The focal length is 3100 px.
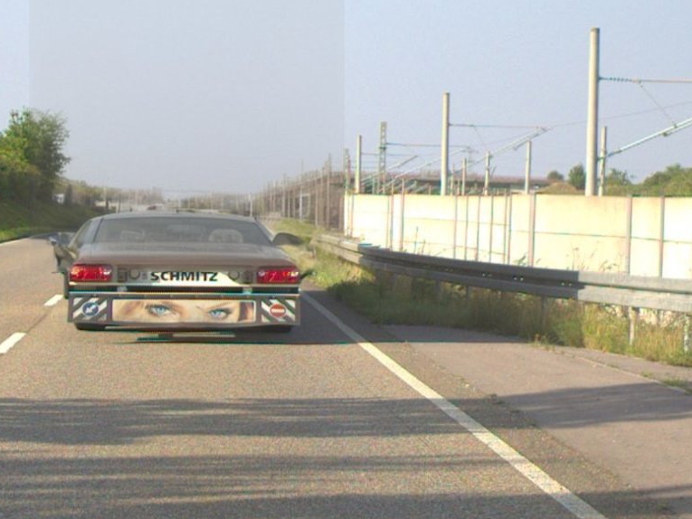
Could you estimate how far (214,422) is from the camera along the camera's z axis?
19.3 metres

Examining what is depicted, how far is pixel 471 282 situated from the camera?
40531 millimetres

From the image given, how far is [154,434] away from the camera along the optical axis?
18.4 m

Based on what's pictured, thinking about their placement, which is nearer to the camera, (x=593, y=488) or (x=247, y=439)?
(x=593, y=488)

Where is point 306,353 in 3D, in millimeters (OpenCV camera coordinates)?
(-353, 823, 27468)

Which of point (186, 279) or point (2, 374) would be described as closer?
point (2, 374)

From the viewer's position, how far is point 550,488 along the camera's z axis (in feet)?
50.8

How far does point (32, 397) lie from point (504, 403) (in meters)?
3.27

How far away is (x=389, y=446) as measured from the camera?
17.9m

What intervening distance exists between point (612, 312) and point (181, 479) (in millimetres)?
16480

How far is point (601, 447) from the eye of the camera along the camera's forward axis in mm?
18042

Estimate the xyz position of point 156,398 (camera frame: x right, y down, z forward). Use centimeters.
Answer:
(-132, 96, 2160)

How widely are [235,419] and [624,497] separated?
5153 mm

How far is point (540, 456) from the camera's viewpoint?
1724 cm

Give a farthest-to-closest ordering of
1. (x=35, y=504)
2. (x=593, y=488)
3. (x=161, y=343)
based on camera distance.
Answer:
(x=161, y=343) → (x=593, y=488) → (x=35, y=504)

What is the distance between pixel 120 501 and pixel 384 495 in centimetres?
131

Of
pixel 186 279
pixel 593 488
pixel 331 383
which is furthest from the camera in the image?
pixel 186 279

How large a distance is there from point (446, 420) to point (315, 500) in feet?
16.6

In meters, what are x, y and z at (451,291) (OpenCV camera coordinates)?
(1.26, 0.38, 37.24)

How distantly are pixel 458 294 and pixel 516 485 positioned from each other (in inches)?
847

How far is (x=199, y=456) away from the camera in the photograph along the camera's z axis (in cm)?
1700

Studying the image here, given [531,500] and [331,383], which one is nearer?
[531,500]

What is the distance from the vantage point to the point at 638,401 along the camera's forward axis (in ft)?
68.7
